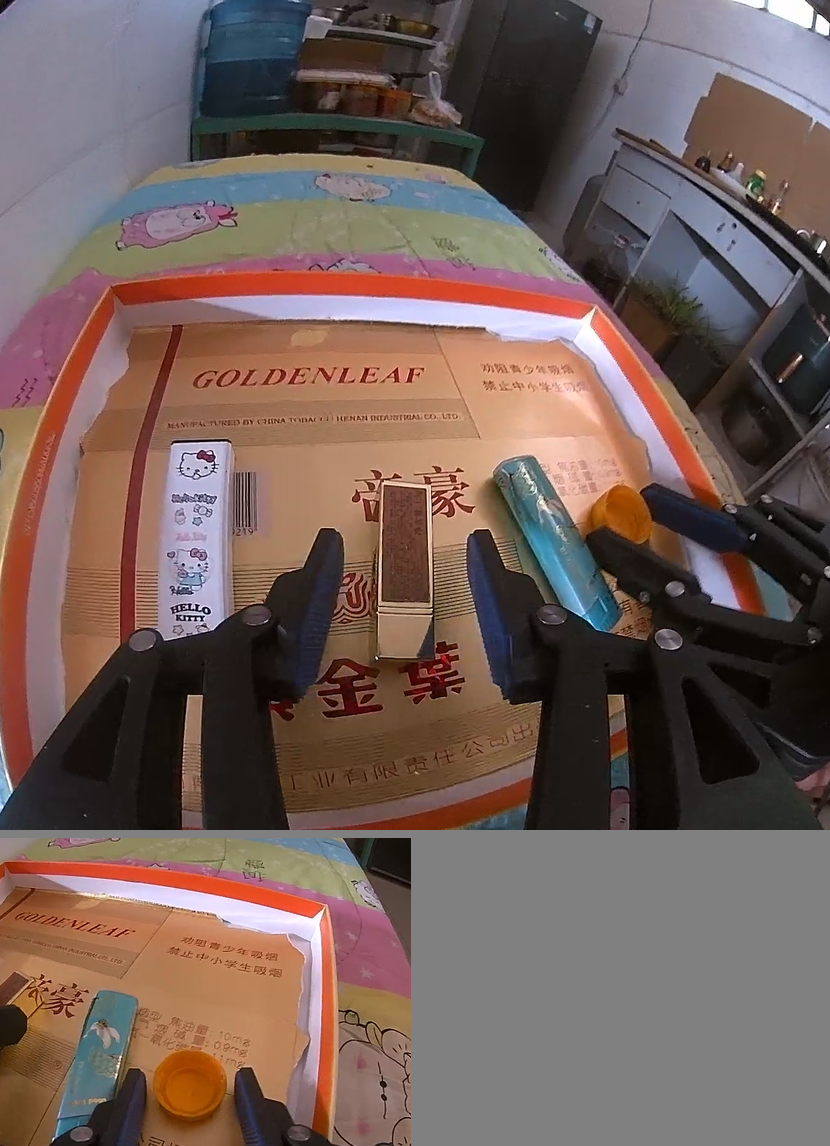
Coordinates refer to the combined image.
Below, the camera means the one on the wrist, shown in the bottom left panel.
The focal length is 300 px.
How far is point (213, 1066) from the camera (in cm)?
12.3
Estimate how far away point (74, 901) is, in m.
0.232
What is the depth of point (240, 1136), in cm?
11.6
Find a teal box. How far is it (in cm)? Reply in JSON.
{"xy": [98, 1053], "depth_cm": 12.5}
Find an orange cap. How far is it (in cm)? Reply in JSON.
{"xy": [190, 1086], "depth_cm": 12.3}
